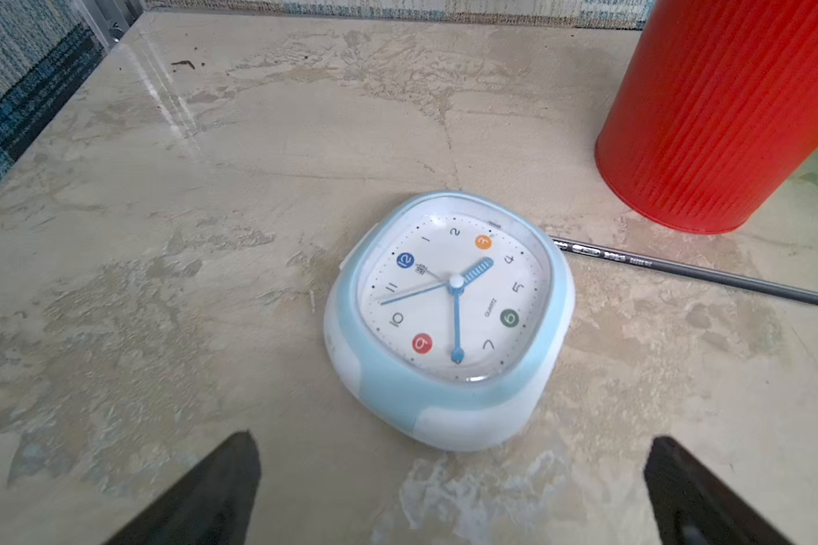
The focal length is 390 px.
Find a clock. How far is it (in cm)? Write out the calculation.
Pixel: (449, 313)
Edge pixels: (398, 429), (497, 204)
Apparent span = sqrt((497 - 398)^2 + (429 - 204)^2) = 246 px
Real span ≈ 9.5 cm
Depth = focal length * real span / apparent span = 390 * 9.5 / 246 = 15.1 cm
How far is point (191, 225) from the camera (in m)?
0.206
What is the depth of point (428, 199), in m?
0.179
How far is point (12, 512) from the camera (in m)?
0.133
